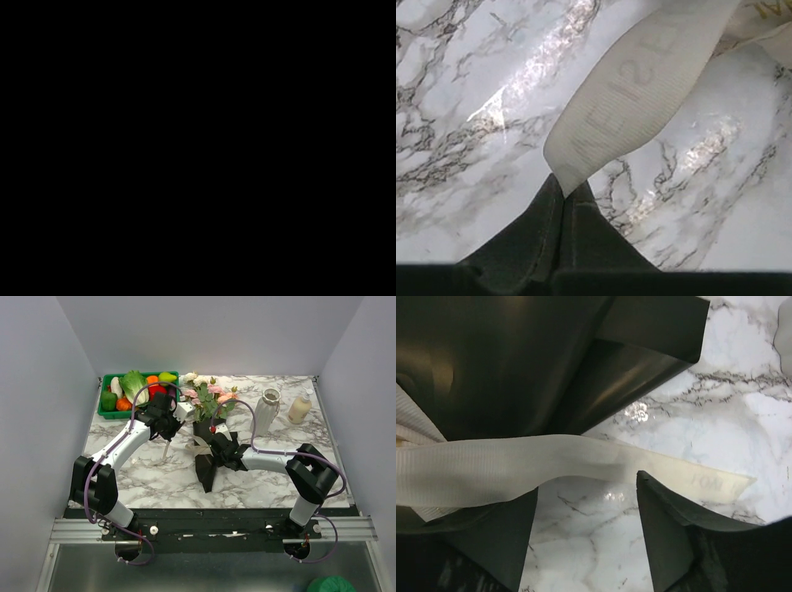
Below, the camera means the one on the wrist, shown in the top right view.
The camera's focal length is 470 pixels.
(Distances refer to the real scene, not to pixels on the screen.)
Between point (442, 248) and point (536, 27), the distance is 0.150 m.
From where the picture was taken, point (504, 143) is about 0.271 m away.
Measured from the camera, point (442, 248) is 0.295 m away.
